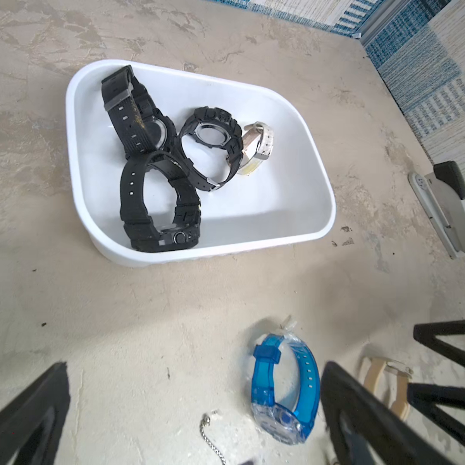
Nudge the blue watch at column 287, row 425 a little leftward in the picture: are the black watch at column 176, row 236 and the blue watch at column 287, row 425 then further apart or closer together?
closer together
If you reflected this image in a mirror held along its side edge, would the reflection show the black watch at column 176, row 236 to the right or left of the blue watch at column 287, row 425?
right
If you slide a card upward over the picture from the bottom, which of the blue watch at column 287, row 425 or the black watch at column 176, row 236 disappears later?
the black watch
